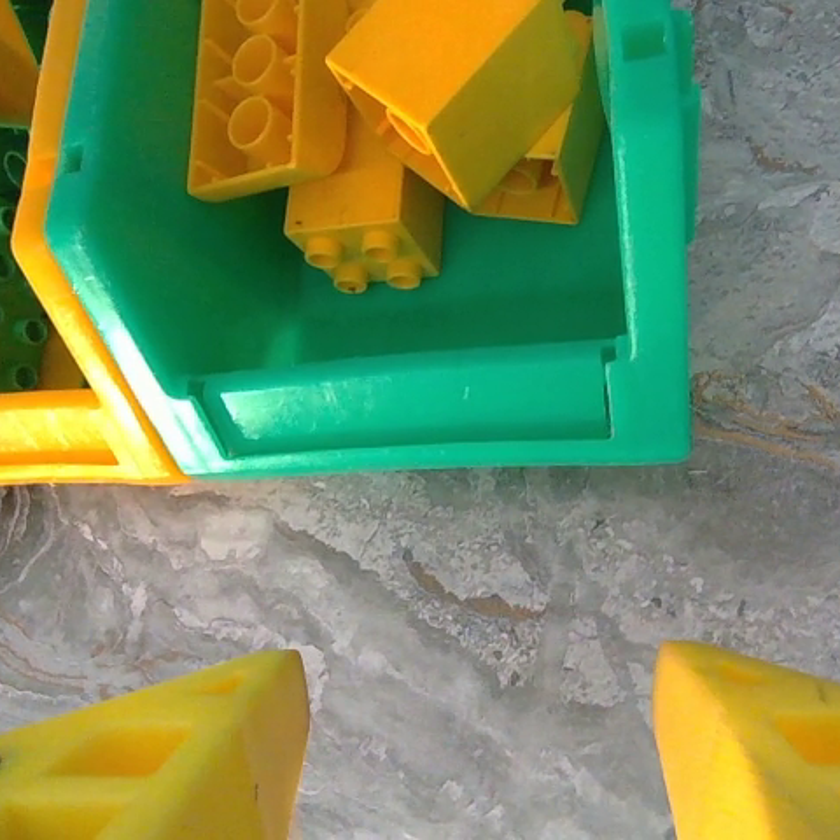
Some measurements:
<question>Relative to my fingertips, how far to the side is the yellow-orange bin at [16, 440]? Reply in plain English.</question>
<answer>About 12.0 cm left, I think.</answer>
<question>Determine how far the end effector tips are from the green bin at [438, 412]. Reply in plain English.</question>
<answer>Close to 6.1 cm.</answer>
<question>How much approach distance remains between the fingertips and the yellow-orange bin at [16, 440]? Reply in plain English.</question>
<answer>Approximately 8.9 cm.</answer>
